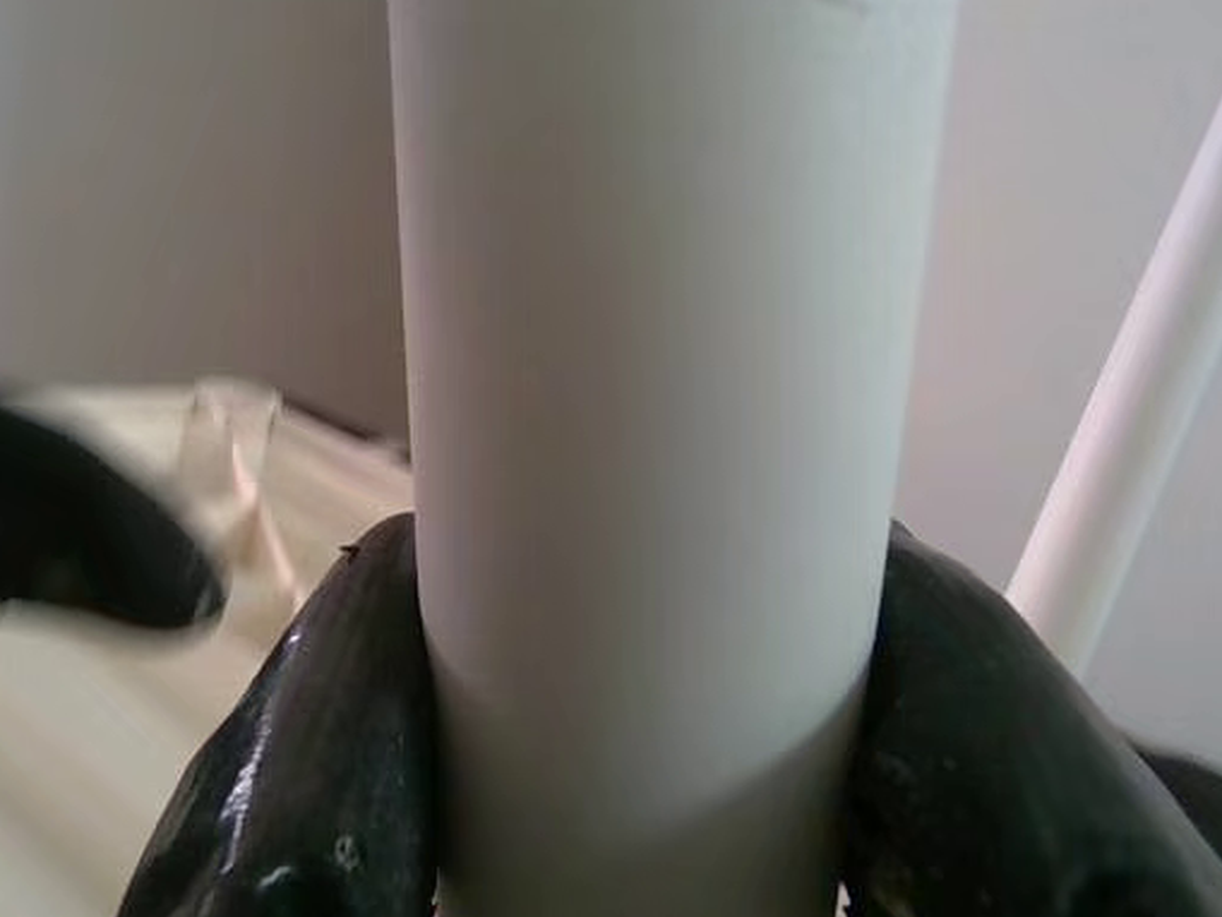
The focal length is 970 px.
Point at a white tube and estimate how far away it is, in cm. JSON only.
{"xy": [671, 111], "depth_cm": 5.5}
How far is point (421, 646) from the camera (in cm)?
7.1
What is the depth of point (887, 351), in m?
0.06
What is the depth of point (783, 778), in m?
0.07
